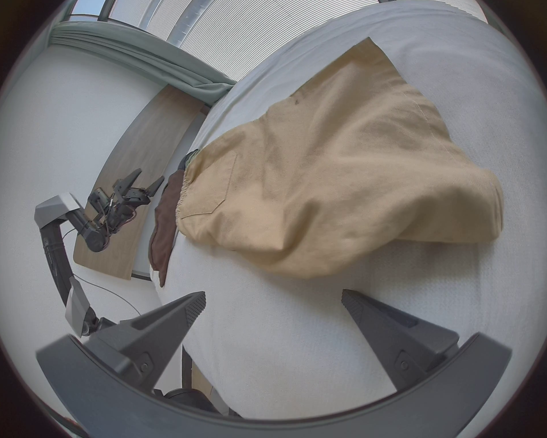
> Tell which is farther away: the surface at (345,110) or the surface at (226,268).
the surface at (226,268)
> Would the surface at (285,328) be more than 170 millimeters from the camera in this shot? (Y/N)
N
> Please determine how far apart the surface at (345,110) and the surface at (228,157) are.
about 194 millimeters
